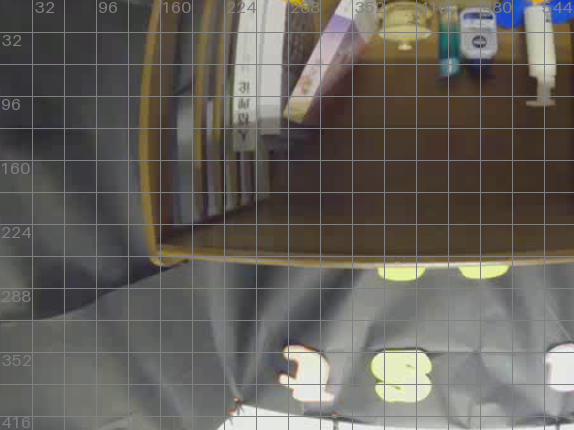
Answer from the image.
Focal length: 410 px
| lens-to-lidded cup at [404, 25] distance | 542 mm |
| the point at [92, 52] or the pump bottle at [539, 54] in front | the pump bottle at [539, 54] |
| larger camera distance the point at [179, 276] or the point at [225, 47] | the point at [179, 276] |
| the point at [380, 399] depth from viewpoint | 1183 mm |
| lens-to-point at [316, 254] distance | 366 mm |
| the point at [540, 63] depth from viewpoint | 488 mm |
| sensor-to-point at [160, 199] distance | 416 mm |
